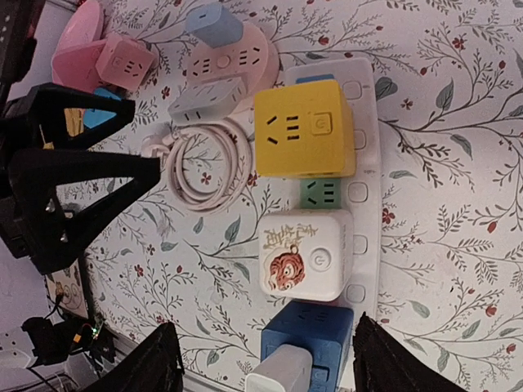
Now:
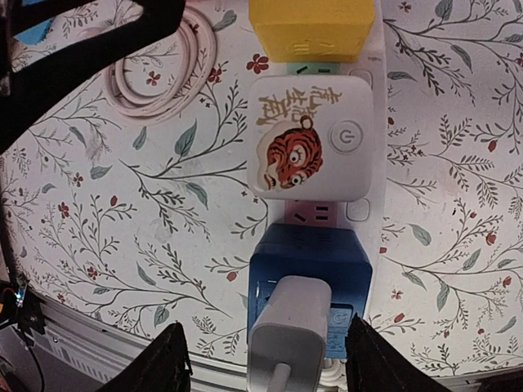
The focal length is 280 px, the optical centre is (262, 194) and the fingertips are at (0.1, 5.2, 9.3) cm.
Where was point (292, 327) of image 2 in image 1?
[267, 379]
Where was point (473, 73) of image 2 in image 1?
[473, 159]
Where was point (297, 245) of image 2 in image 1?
[295, 323]
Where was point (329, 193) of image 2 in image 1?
[310, 296]
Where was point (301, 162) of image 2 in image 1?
[291, 275]
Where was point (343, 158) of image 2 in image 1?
[318, 274]
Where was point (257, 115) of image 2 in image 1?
[263, 242]
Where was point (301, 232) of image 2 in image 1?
[307, 310]
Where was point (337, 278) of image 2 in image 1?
[317, 348]
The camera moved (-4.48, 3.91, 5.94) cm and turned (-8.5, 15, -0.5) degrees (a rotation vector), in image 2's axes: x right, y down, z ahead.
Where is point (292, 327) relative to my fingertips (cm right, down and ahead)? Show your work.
Match in image 1: (267, 379)
Lens distortion: large, but it mostly cancels out here
With the camera's turn undone = (267, 379) rotated by (8.5, -15, 0.5) degrees = (193, 328)
Disparity in x = 193 - 292 = -99 px
Pixels from centre = 193 - 262 = -69 px
Depth = (focal length * move right - pixels from centre * move ahead) / disparity = (280 * (-4.48) - (-69) * 5.94) / (-99) = (-1254.4 - (-409.86)) / (-99) = -844.54 / (-99) = 8.5 cm
Right of the camera ≈ 1.0 cm
Down from the camera ≈ 4.4 cm
Offset = (right, down, depth) - fingertips = (1.0, 4.4, 8.5) - (0.1, 5.2, 9.3) = (0.9, -0.8, -0.8) cm
Is that point where the fingertips would close? maybe
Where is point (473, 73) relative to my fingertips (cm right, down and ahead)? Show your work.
Match in image 1: (473, 159)
Lens distortion: too large to triangulate
Estimated depth ≈ 16.8 cm
Right of the camera ≈ 17.3 cm
Down from the camera ≈ -9.9 cm
Offset = (right, down, depth) - fingertips = (17.3, -9.9, 16.8) - (0.1, 5.2, 9.3) = (17.2, -15.1, 7.5) cm
Is that point where the fingertips would close? no
